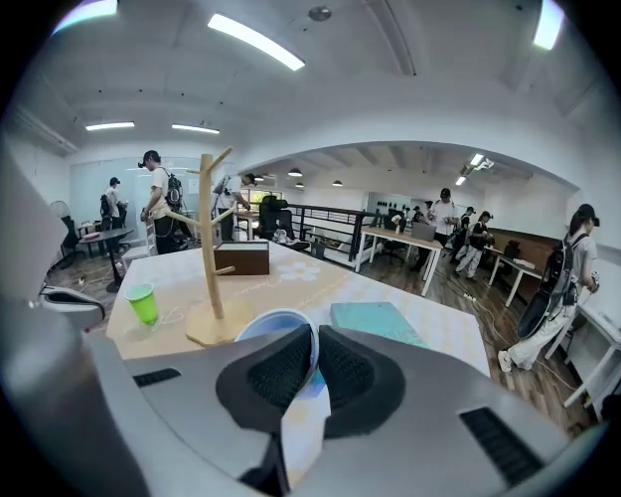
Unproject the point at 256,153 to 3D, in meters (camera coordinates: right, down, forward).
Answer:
(-1.687, -2.973, 4.134)

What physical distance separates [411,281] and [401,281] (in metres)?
0.223

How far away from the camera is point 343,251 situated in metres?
3.098

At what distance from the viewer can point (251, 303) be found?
0.374 metres

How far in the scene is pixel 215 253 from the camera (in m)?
0.474

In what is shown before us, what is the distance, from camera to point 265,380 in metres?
0.061

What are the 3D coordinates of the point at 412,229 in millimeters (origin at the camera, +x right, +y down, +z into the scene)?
(1630, -316, 2109)

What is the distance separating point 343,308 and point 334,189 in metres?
5.283

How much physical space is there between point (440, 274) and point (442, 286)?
0.712 m

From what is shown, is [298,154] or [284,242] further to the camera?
[298,154]

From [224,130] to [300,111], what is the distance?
3111mm

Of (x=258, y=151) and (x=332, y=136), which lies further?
(x=258, y=151)

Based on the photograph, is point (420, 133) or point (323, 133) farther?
point (323, 133)

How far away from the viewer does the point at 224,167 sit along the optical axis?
4818 mm

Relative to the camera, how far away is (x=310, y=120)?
2797 mm

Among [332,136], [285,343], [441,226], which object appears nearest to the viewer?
[285,343]

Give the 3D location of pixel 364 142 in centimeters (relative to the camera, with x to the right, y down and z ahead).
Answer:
(95.8, -192.1, 230.7)

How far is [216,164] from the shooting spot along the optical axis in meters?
0.203

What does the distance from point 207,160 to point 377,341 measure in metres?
0.327

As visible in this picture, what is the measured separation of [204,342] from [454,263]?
5490mm

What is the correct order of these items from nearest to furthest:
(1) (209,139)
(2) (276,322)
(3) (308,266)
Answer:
(2) (276,322), (3) (308,266), (1) (209,139)

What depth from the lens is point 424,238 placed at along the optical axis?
1.982 meters

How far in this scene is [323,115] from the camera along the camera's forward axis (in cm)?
259.0
